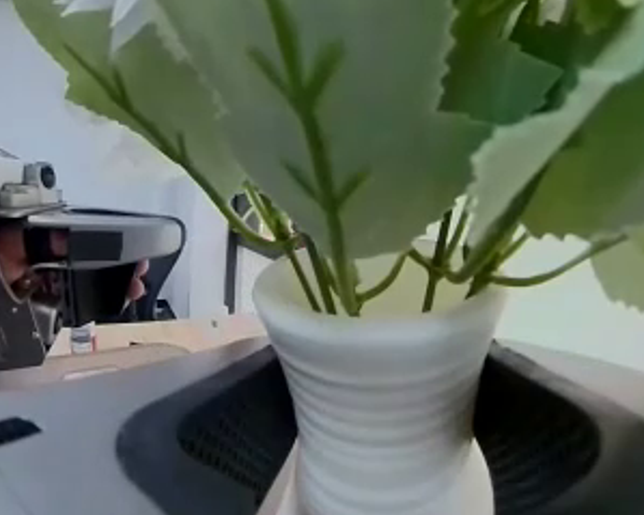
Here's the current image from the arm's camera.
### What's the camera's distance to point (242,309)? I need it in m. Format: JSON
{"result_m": 2.333}

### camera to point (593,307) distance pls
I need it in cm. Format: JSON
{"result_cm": 63.9}

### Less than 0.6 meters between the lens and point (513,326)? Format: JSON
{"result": false}

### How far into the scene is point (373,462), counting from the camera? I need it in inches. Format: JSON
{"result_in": 3.6}

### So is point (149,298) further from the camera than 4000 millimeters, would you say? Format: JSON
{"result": false}

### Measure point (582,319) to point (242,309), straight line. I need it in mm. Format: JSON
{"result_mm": 2049}

